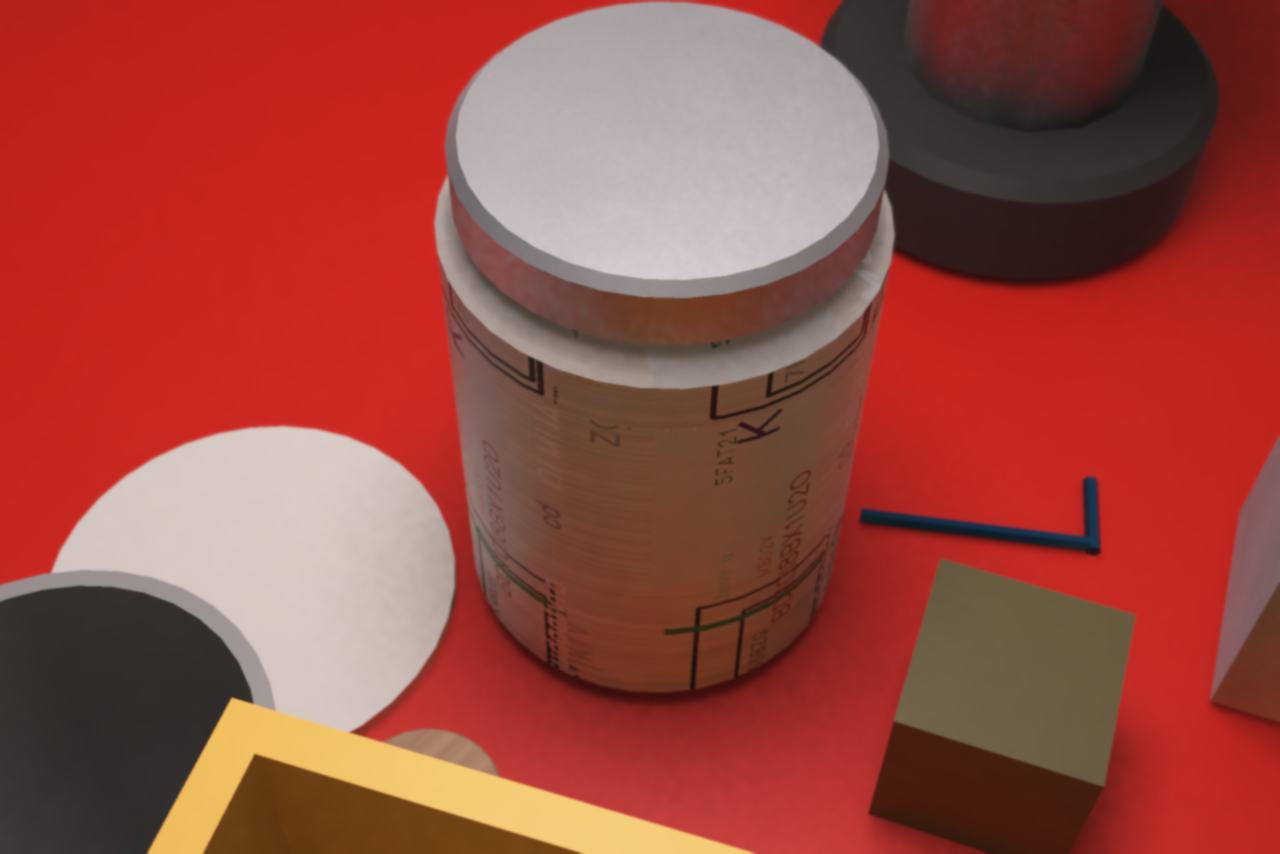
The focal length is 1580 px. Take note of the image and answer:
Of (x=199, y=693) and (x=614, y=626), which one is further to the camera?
(x=614, y=626)

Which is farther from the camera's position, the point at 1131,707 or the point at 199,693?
the point at 1131,707

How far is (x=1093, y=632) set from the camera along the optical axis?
30.9cm

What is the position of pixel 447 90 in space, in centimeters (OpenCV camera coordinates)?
(-5.7, -10.0, 47.2)

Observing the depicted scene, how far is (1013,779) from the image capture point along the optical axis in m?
0.297

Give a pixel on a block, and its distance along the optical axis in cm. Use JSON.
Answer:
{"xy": [1004, 715], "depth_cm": 29.7}

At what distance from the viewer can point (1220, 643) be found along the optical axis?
350 millimetres

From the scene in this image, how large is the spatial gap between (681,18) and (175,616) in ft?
0.454

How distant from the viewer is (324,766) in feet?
0.656

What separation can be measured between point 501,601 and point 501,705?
2.3 centimetres

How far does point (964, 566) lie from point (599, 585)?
74 mm

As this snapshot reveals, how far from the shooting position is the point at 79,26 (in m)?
0.489

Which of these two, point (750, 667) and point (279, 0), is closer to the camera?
point (750, 667)

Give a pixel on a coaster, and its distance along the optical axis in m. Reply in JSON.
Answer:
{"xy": [292, 560], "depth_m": 0.359}

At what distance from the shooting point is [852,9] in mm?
442

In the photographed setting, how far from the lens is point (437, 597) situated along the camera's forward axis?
35.4cm

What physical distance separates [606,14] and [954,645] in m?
0.137

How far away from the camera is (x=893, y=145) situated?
1.339ft

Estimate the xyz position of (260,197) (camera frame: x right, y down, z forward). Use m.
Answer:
(-0.106, -0.064, 0.441)
